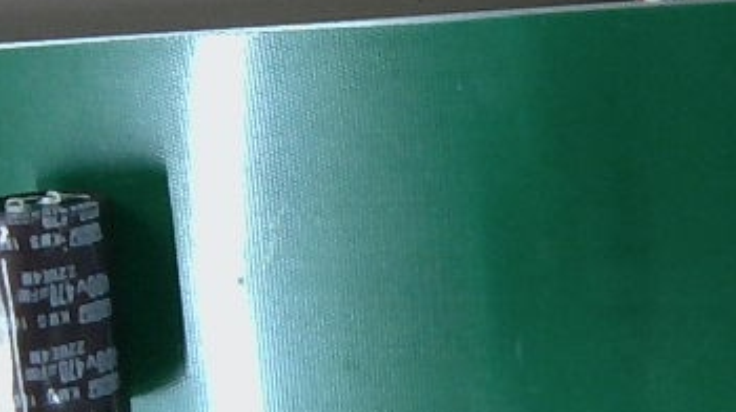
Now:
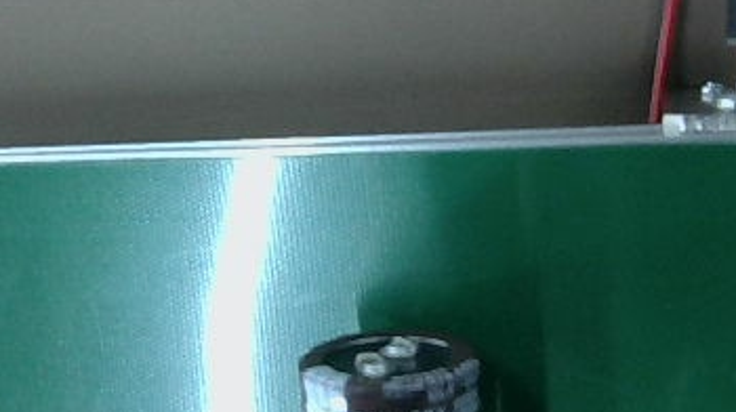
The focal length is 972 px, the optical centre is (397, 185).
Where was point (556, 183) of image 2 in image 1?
[552, 48]
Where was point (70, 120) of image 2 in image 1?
[103, 29]
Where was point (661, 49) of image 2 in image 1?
out of view
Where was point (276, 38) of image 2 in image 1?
out of view
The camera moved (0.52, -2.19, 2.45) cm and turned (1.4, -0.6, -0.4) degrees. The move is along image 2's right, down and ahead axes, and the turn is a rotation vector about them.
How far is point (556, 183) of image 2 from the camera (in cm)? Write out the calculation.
Match in image 1: (552, 48)
Lens distortion: small
With the camera's turn undone = (552, 48) rotated by (-1.4, 0.6, 0.4) degrees = (563, 73)
Disparity in y = 73 - 183 = -110 px
Pixels from centre = 73 - 185 = -112 px
Depth = (focal length × move down - pixels from centre × move ahead) / disparity = (972 × (-2.19) - (-112) × 2.45) / (-110) = (-2128.68 - (-274.4)) / (-110) = -1854.28 / (-110) = 16.9 cm
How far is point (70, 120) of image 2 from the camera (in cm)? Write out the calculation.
Match in image 1: (103, 29)
Lens distortion: small
With the camera's turn undone = (103, 29) rotated by (-1.4, 0.6, 0.4) degrees = (116, 52)
Disparity in y = 52 - 120 = -68 px
Pixels from centre = 52 - 185 = -133 px
Depth = (focal length × move down - pixels from centre × move ahead) / disparity = (972 × (-2.19) - (-133) × 2.45) / (-68) = (-2128.68 - (-325.85)) / (-68) = -1802.83 / (-68) = 26.5 cm
